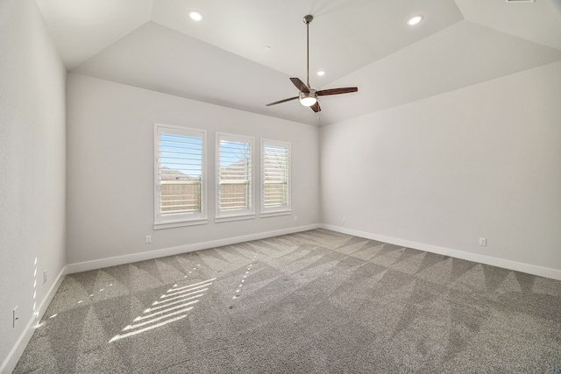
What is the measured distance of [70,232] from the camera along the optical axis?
10.7 feet

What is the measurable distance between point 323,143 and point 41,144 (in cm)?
552

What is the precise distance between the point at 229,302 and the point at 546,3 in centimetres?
448

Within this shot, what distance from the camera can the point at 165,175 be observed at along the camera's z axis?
13.1ft

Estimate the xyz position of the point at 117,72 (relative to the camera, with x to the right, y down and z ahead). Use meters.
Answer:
(-2.46, -1.73, 3.37)

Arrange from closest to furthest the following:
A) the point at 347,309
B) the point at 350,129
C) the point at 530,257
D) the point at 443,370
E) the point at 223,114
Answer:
the point at 443,370 < the point at 347,309 < the point at 530,257 < the point at 223,114 < the point at 350,129

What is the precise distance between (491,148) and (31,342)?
5981 mm

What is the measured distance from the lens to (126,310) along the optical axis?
2322 millimetres

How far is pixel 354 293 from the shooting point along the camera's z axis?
267cm

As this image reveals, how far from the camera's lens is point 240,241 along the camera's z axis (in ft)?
16.1

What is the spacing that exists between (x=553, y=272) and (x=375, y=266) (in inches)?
89.0

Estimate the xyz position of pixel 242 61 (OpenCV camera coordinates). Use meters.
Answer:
(-0.61, -2.02, 3.59)

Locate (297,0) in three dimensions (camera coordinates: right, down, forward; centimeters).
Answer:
(19, -204, 244)

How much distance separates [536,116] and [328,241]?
384cm

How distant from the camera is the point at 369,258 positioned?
12.7 ft

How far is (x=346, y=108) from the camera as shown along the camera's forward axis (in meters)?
5.20

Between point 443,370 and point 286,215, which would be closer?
point 443,370

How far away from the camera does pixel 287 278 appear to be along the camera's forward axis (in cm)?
308

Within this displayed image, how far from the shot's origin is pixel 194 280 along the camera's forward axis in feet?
10.0

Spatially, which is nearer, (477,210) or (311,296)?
(311,296)

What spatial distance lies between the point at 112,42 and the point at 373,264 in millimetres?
4909

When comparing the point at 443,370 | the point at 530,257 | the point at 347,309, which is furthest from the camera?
the point at 530,257

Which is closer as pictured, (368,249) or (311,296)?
(311,296)
